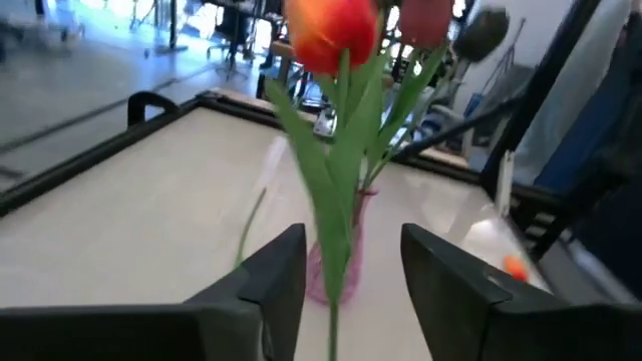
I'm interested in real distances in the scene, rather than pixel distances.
line length pixel 425,154 to pixel 135,246 ... 69.2 cm
measured distance pixel 478,215 to pixel 127,87 ... 299.7 cm
farther from lens, pixel 425,154 or pixel 41,39 ... Pixel 41,39
Euclidean pixel 442,233–pixel 41,39 ... 397.6 cm
pixel 251,163 depth ... 61.1 cm
closer one (pixel 135,246, pixel 127,87) ... Pixel 135,246
